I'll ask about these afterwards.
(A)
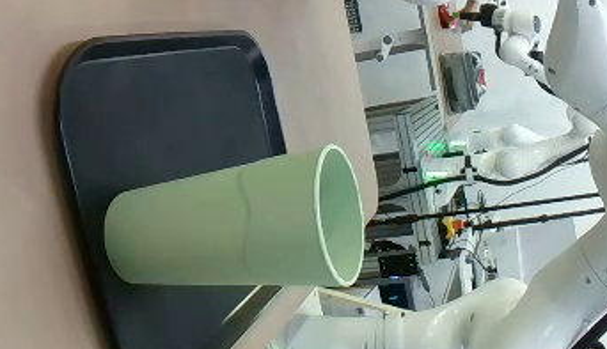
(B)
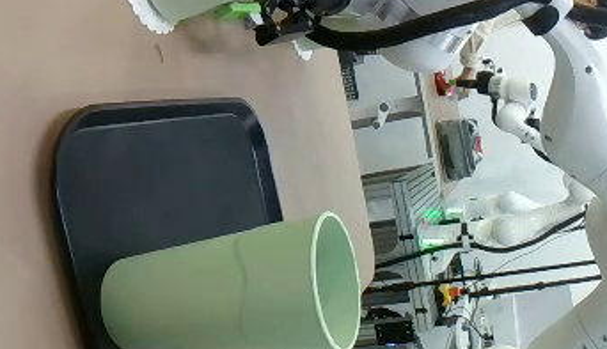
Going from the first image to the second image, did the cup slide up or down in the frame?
Down.

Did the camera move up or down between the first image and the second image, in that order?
Up.

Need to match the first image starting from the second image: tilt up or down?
Down.

